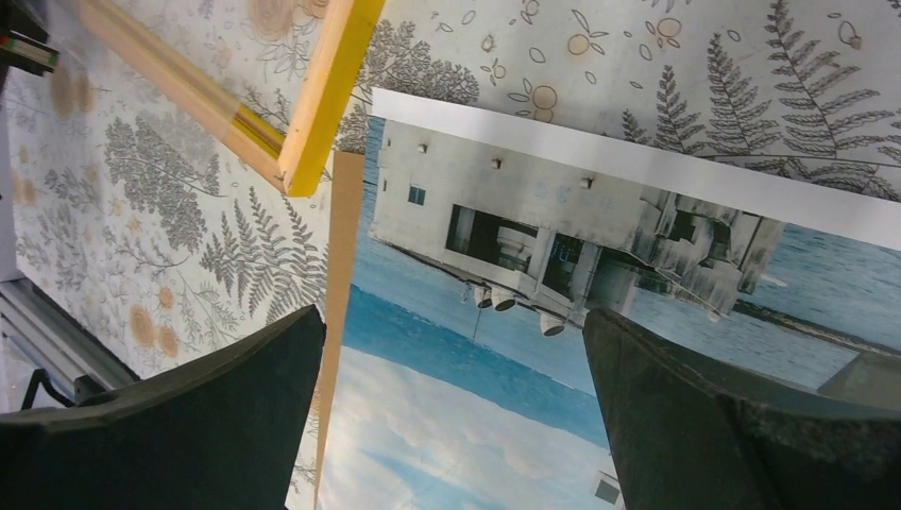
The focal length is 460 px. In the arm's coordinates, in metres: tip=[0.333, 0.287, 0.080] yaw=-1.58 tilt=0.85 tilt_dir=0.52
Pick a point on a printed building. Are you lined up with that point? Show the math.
Printed building: pixel (555, 234)
Where the gripper would land if lowered vertically: (530, 278)
Error right in the image ~ 0.011 m
Error up in the image ~ 0.020 m
Image right, in the arm's axes = (cos(yaw), sin(yaw)) = (cos(-1.58), sin(-1.58)) = (-0.009, -1.000)
Image up, in the arm's axes = (-sin(yaw), cos(yaw)) = (1.000, -0.009)
Move = error right * image right + error up * image up = 0.011 * (-0.009, -1.000) + 0.020 * (1.000, -0.009) = (0.020, -0.011) m
New position = tip + move = (0.333, 0.287) + (0.020, -0.011) = (0.353, 0.276) m
Length of the move = sqrt(0.020**2 + (-0.011)**2) = 0.023 m
Lined up (within 0.02 m)? 0.023 >= 0.02, so no
